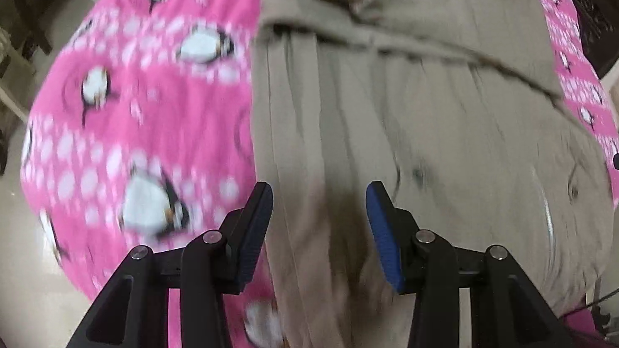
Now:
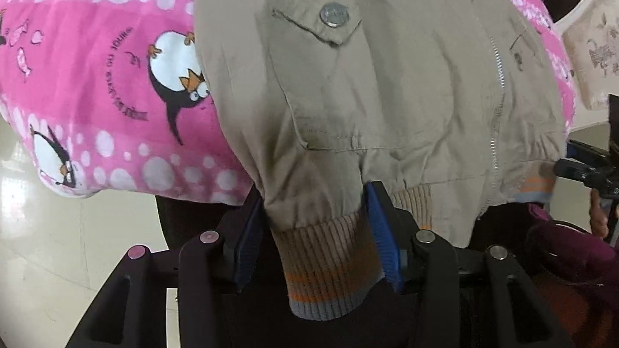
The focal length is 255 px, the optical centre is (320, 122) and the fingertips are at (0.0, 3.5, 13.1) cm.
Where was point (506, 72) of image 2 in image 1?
[558, 235]
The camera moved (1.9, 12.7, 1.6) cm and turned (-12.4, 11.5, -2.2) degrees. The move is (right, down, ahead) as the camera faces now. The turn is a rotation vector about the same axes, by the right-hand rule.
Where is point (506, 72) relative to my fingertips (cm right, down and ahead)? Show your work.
Match in image 1: (558, 235)
Lens distortion: too large to triangulate
Estimated depth ≈ 17.9 cm
Right of the camera ≈ 16.4 cm
Down from the camera ≈ -4.4 cm
Offset = (right, down, depth) - fingertips = (16.4, -4.4, 17.9) - (0.0, 3.5, 13.1) = (16.4, -7.9, 4.8) cm
If I closed now, would that point be between the fingertips? no
